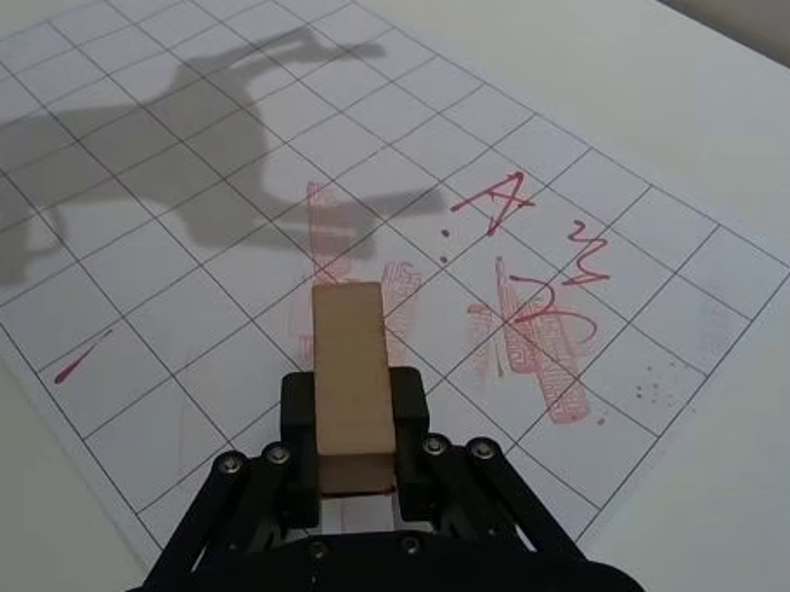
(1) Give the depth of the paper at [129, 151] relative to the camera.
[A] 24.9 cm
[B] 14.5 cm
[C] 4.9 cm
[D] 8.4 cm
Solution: A
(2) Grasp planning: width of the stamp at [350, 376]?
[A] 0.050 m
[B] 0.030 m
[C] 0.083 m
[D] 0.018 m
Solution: D
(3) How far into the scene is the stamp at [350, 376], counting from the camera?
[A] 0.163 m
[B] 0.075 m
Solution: A
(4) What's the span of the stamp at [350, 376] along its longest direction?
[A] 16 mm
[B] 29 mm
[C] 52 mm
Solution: C
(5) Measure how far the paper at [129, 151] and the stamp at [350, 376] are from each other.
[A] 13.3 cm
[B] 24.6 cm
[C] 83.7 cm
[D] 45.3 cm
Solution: A
